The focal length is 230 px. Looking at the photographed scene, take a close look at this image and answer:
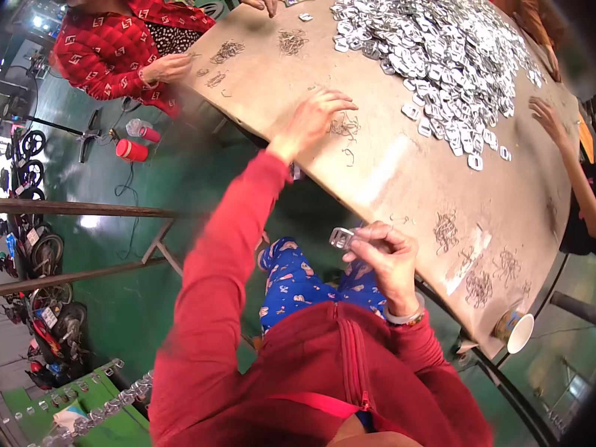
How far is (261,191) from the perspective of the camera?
32.6 centimetres

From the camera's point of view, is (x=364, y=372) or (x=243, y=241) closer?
(x=364, y=372)

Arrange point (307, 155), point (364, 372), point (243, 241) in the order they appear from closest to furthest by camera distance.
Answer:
point (364, 372), point (243, 241), point (307, 155)

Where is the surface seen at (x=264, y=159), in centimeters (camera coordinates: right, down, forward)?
(-4.8, -9.4, 32.8)

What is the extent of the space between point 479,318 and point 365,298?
0.30 m

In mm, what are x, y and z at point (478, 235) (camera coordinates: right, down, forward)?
(379, 21, 368)

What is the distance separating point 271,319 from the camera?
50.7 cm

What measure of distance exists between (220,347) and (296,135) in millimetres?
308

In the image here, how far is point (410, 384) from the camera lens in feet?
0.67

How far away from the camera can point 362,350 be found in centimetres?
26.4

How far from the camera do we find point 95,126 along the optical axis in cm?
154.5

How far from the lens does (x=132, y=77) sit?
39.2 centimetres

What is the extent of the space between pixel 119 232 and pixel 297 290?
1.68m

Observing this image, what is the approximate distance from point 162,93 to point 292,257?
71.8cm

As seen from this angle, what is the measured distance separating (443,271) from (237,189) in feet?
1.34

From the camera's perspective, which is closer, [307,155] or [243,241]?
[243,241]

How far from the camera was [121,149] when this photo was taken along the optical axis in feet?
3.81

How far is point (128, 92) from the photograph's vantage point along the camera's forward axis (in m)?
0.42

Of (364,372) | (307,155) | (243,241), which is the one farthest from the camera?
(307,155)

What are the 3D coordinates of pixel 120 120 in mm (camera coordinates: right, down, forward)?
(-1576, -952, 1447)

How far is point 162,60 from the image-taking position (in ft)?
1.25

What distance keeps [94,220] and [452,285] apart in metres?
2.60
